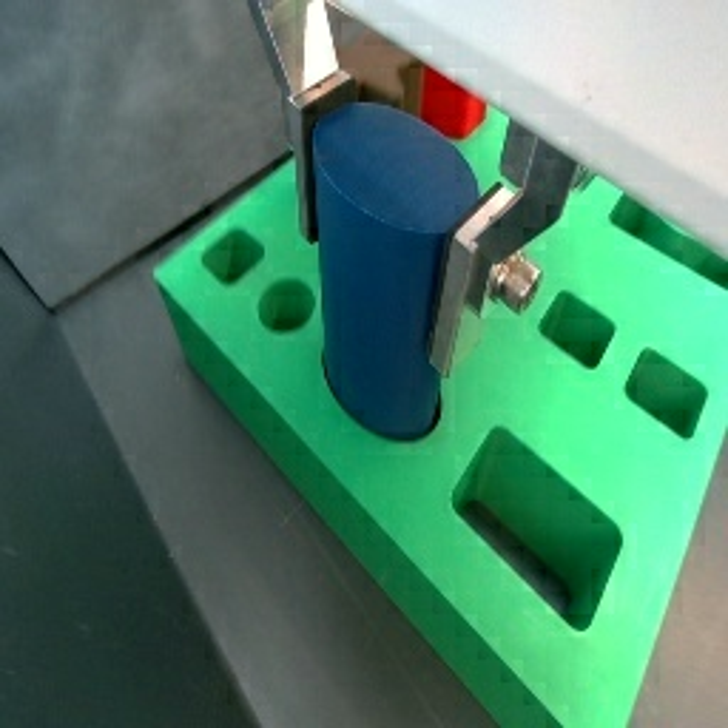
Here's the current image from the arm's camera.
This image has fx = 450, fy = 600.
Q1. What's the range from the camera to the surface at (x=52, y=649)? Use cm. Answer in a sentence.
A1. From the lens, the surface at (x=52, y=649) is about 11.3 cm away.

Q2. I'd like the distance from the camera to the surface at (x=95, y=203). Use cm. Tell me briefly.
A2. The surface at (x=95, y=203) is at a depth of 28.3 cm.

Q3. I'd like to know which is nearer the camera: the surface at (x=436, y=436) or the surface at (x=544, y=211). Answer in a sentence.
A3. In the depth comparison of the surface at (x=436, y=436) and the surface at (x=544, y=211), the closer one is the surface at (x=544, y=211).

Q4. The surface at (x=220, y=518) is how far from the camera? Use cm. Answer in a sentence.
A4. The camera sees the surface at (x=220, y=518) at a depth of 21.1 cm.

